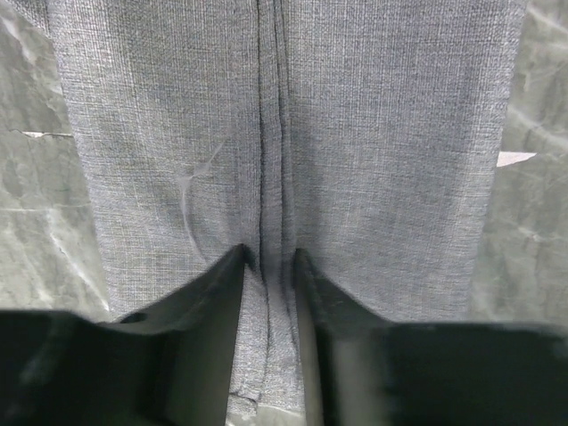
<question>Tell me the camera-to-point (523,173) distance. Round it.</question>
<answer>About 14 cm.</answer>
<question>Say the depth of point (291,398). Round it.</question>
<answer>About 17 cm.</answer>
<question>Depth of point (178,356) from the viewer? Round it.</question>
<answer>About 7 cm.</answer>
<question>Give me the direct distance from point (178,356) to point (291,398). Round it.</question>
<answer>About 12 cm.</answer>
